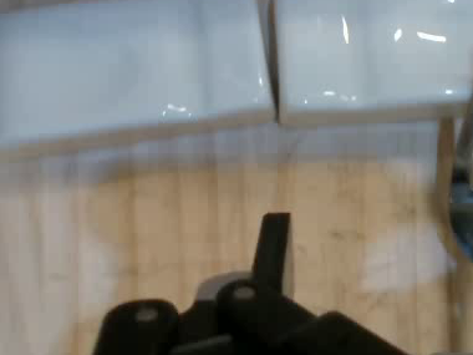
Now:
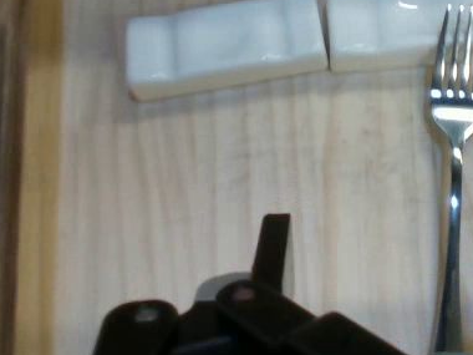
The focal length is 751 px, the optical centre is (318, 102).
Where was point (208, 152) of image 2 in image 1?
[66, 262]
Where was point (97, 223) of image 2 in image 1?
out of view
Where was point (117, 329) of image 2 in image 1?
on the gripper
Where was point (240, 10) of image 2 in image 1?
[119, 17]
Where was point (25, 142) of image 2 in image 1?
out of view
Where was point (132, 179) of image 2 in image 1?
out of view
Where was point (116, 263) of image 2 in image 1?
out of view
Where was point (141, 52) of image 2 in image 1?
out of view
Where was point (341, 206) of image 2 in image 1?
out of view
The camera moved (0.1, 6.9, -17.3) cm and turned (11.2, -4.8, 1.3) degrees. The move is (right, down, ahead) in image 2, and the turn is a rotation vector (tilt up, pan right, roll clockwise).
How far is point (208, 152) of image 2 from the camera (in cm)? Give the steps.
Same point in image 1: (66, 262)
Lens distortion: small
With the camera's turn undone = (66, 262) rotated by (-11.2, 4.8, -1.3) degrees = (126, 423)
Shift in y = 423 - 152 = 271 px
Pixels from centre = 423 - 102 = 321 px
Depth = (focal length * move down - pixels from centre * move ahead) / shift = (751 * 6.9 - 321 * (-17.3)) / 271 = (5181.9 - (-5553.3)) / 271 = 10735.2 / 271 = 39.6 cm
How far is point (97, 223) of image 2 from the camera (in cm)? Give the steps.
Same point in image 1: out of view, so can't triangulate
Depth: about 39.1 cm
